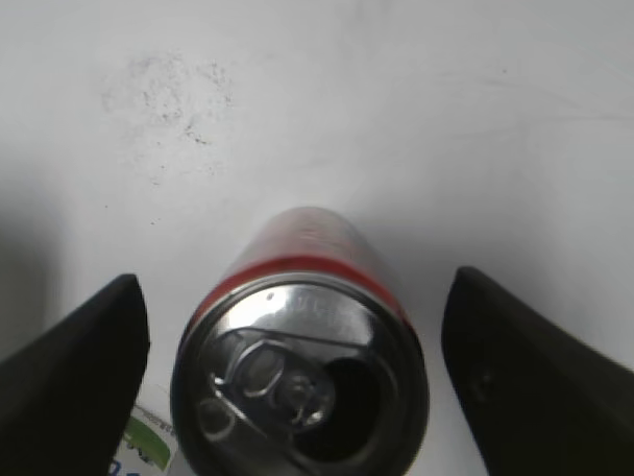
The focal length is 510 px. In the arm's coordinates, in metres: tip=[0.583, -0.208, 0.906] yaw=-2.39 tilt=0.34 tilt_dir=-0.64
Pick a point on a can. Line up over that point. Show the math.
Can: pixel (298, 374)
Going straight down, the gripper lands at: (297, 314)
Gap right in the picture ≈ 0.000 m
Gap up in the picture ≈ -0.008 m
Picture right, in the arm's axes = (cos(yaw), sin(yaw)) = (cos(-2.39), sin(-2.39)) = (-0.731, -0.683)
Picture up, in the arm's axes = (-sin(yaw), cos(yaw)) = (0.683, -0.731)
Move = gap right · picture right + gap up · picture up = 0.000 · (-0.731, -0.683) + (-0.008) · (0.683, -0.731) = (-0.005, 0.006) m
New position = tip + move = (0.583, -0.208) + (-0.005, 0.006) = (0.578, -0.202) m
Length of the move = √((-0.005)² + 0.006²) = 0.008 m
Lined up before the move (within 0.02 m)? 0.008 < 0.02, so yes
